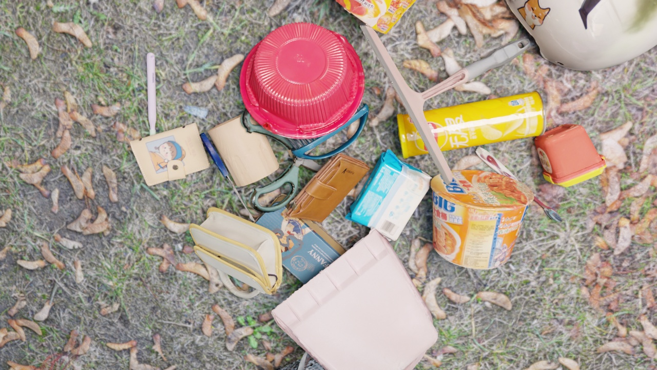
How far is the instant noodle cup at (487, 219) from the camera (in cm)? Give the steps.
Opposite edges: (432, 198), (533, 198)
Actual span ≈ 15.8 cm
Apparent span = 533 − 432 = 101 px
Focal length ≈ 470 px
Depth = focal length × actual span / apparent span = 470 × 15.8 / 101 = 73.5 cm
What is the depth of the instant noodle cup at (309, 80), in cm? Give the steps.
Opposite edges: (239, 80), (364, 80)
Actual span ≈ 18.5 cm
Apparent span = 364 − 239 = 125 px
Depth = focal length × actual span / apparent span = 470 × 18.5 / 125 = 69.6 cm
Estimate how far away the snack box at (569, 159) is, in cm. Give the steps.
Opposite edges: (544, 177), (602, 155)
Actual span ≈ 9.4 cm
Apparent span = √((602 − 544)² + (177 − 155)²) = 62 px
Depth = focal length × actual span / apparent span = 470 × 9.4 / 62 = 71.3 cm
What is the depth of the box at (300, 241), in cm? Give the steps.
Opposite edges: (264, 213), (321, 270)
Actual span ≈ 14.2 cm
Apparent span = √((321 − 264)² + (270 − 213)²) = 81 px
Depth = focal length × actual span / apparent span = 470 × 14.2 / 81 = 82.4 cm
